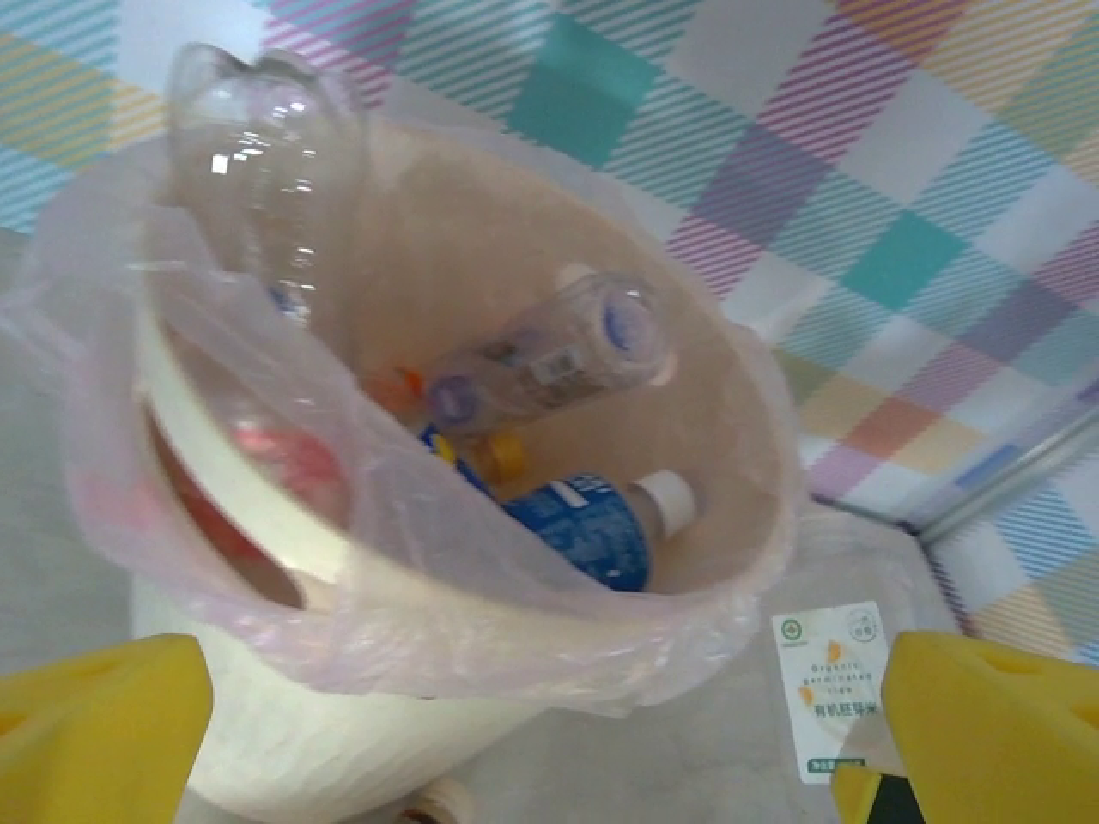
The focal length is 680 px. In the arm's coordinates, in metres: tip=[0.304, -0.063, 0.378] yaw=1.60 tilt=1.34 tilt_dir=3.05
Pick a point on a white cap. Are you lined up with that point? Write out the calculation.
White cap: pixel (673, 496)
Spot straight below the gripper: (401, 804)
Offset right in the image ≈ 0.126 m
Offset up in the image ≈ 0.167 m
Image right, in the arm's axes = (cos(yaw), sin(yaw)) = (cos(1.60), sin(1.60)) = (-0.029, 1.000)
Image up, in the arm's axes = (-sin(yaw), cos(yaw)) = (-1.000, -0.029)
Move = offset right × image right + offset up × image up = 0.126 × (-0.029, 1.000) + 0.167 × (-1.000, -0.029) = (-0.171, 0.121) m
Target = tip + move = (0.304, -0.063) + (-0.171, 0.121) = (0.133, 0.058) m
Distance to move = √((-0.171)² + 0.121²) = 0.209 m
Lined up (within 0.02 m)? 0.209 ≥ 0.02, so no
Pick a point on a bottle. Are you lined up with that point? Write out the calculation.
Bottle: pixel (593, 342)
Spot straight below the gripper: (401, 804)
Offset right in the image ≈ 0.057 m
Offset up in the image ≈ 0.192 m
Image right, in the arm's axes = (cos(yaw), sin(yaw)) = (cos(1.60), sin(1.60)) = (-0.029, 1.000)
Image up, in the arm's axes = (-sin(yaw), cos(yaw)) = (-1.000, -0.029)
Move = offset right × image right + offset up × image up = 0.057 × (-0.029, 1.000) + 0.192 × (-1.000, -0.029) = (-0.194, 0.051) m
Target = tip + move = (0.304, -0.063) + (-0.194, 0.051) = (0.110, -0.012) m
Distance to move = √((-0.194)² + 0.051²) = 0.201 m
Lined up (within 0.02 m)? 0.201 ≥ 0.02, so no
